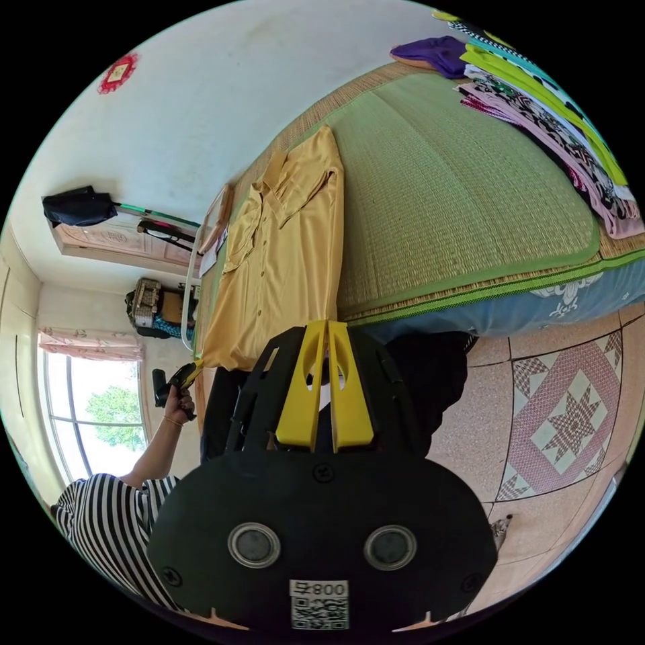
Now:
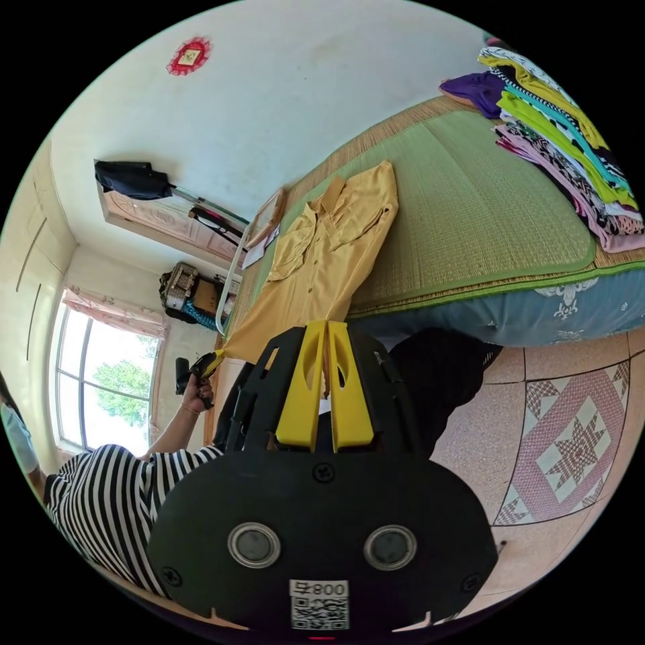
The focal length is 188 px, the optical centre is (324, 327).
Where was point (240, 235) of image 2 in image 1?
[192, 240]
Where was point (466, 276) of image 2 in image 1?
[437, 277]
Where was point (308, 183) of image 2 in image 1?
[253, 172]
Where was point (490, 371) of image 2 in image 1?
[472, 353]
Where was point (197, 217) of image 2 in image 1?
[146, 230]
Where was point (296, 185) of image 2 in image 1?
[241, 178]
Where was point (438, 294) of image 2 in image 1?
[401, 304]
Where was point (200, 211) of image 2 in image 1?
[149, 224]
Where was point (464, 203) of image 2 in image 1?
[427, 176]
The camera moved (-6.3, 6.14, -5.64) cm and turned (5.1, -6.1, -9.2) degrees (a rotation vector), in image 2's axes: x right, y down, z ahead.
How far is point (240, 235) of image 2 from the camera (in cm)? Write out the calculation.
Same point in image 1: (192, 240)
Lens distortion: too large to triangulate
Depth ≈ 129.0 cm
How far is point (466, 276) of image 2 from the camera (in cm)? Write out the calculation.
Same point in image 1: (437, 277)
Lens distortion: too large to triangulate
Depth ≈ 24.1 cm
